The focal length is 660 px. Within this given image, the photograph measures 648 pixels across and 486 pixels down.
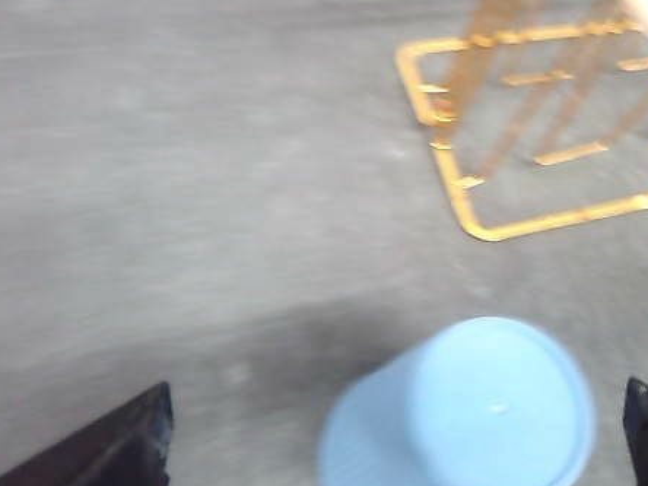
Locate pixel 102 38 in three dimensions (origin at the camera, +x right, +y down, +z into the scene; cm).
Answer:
(-11.6, -10.9, 37.0)

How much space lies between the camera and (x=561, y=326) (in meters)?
0.323

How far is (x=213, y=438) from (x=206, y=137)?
0.151 metres

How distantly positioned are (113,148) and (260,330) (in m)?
0.119

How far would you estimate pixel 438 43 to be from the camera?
396 millimetres

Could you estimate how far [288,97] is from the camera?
36.7cm

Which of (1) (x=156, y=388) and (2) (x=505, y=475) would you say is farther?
(2) (x=505, y=475)

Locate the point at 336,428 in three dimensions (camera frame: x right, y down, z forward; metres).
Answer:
(0.005, 0.076, 0.273)

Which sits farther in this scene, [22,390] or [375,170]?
[375,170]

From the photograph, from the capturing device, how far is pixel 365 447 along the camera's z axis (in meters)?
0.227

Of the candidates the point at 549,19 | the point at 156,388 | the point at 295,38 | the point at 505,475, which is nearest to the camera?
the point at 156,388

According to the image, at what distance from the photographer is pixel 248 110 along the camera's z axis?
0.360m

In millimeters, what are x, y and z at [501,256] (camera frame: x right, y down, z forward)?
(92, 7, 338)

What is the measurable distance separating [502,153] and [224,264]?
166mm

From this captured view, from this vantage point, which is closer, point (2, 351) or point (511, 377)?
point (511, 377)

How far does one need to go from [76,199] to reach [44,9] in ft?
0.388

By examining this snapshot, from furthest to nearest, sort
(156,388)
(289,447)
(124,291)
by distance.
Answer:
(124,291)
(289,447)
(156,388)

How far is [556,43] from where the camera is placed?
40.4 centimetres

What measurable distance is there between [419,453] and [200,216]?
0.602ft

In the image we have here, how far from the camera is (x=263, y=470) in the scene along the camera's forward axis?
0.282 metres

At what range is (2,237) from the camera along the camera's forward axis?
0.316m

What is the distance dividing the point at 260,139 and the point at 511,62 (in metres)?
0.161

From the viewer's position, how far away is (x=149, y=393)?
12.5cm
